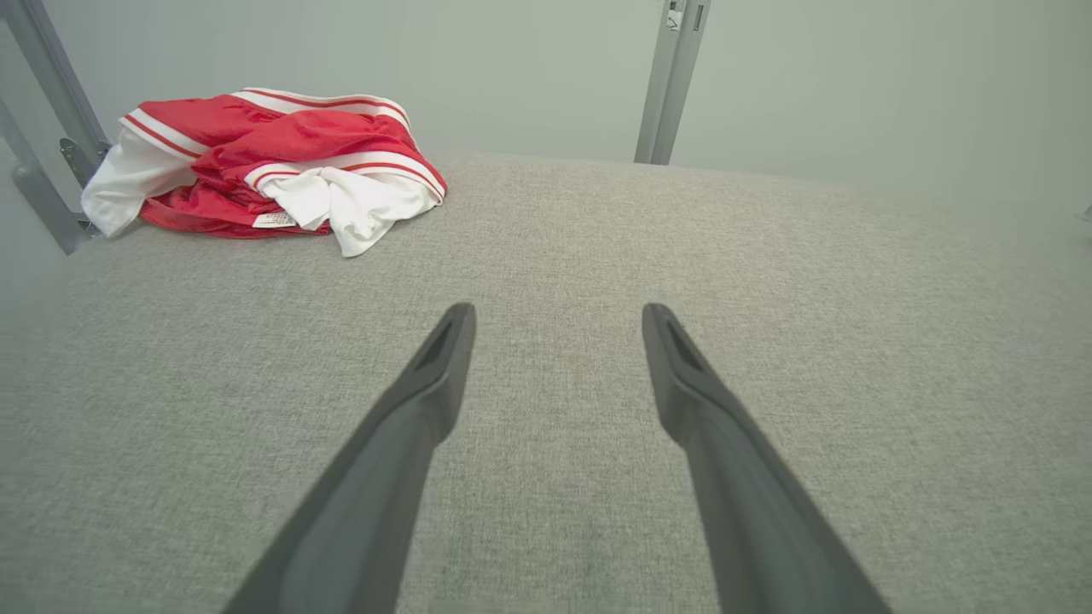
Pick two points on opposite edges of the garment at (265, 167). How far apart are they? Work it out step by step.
Physical size ~ 24.7 cm
Opposite edges: (107, 154), (445, 183)
Size in pixels = sqrt((445 - 107)**2 + (183 - 154)**2) = 339 px
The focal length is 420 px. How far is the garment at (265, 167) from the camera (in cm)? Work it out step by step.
Distance = focal length * physical size / size in pixels = 420 * 24.7 / 339 = 30.6 cm
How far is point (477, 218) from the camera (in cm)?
31.3
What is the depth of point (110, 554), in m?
0.140
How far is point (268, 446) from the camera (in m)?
0.173
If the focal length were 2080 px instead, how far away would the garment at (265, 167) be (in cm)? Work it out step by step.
Distance = focal length * physical size / size in pixels = 2080 * 24.7 / 339 = 151.6 cm
